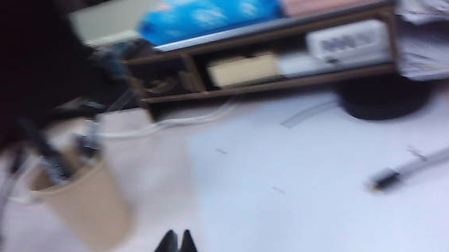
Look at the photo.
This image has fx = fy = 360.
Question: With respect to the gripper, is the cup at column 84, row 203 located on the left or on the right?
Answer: The answer is left.

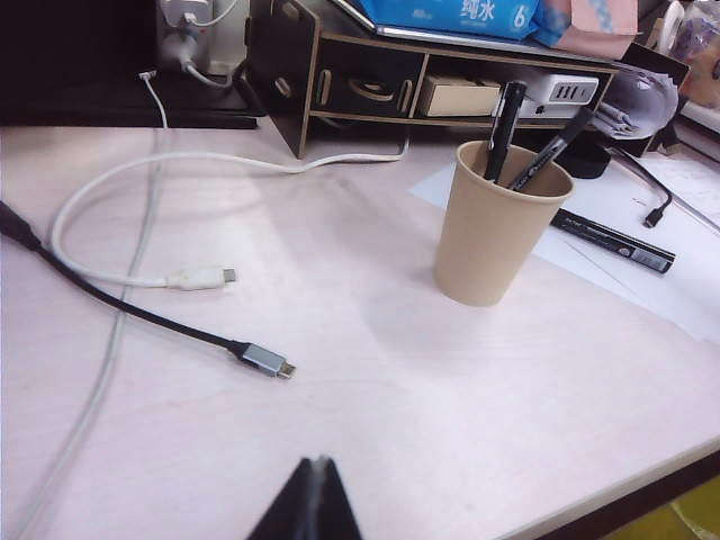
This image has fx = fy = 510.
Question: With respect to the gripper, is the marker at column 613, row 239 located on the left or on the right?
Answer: The answer is right.

